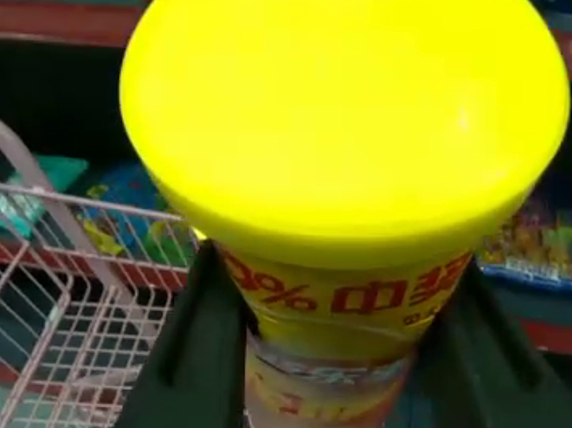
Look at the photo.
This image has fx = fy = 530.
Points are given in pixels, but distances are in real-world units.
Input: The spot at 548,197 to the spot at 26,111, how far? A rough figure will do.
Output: Around 99 centimeters, point to point.
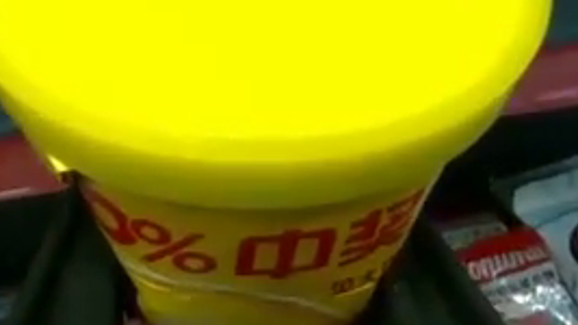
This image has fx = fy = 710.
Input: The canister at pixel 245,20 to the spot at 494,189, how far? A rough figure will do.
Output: Around 91 centimeters, point to point.
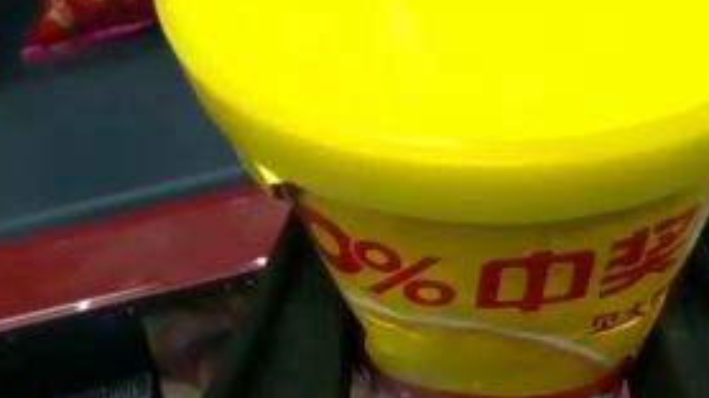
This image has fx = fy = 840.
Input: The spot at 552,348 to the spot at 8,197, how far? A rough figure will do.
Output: Around 37 centimeters, point to point.
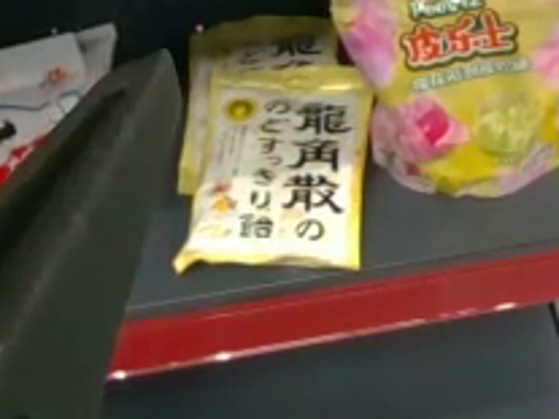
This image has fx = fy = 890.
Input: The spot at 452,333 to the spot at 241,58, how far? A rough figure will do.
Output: Around 45 centimeters, point to point.
